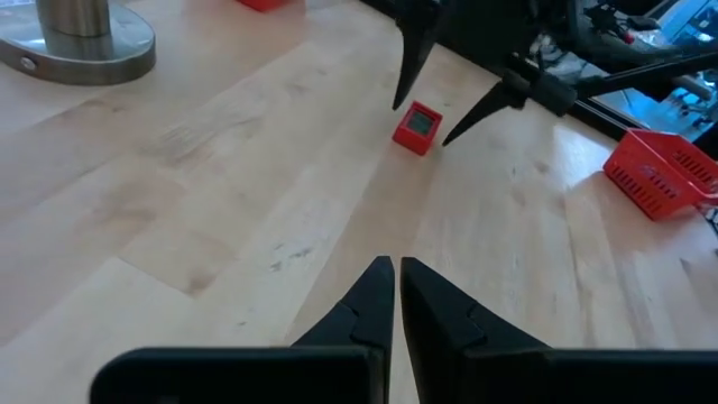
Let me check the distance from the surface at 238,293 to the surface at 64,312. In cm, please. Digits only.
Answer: 7.2
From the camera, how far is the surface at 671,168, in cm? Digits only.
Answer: 39.6
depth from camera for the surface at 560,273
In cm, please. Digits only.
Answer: 29.6
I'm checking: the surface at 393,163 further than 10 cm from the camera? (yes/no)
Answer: Yes.
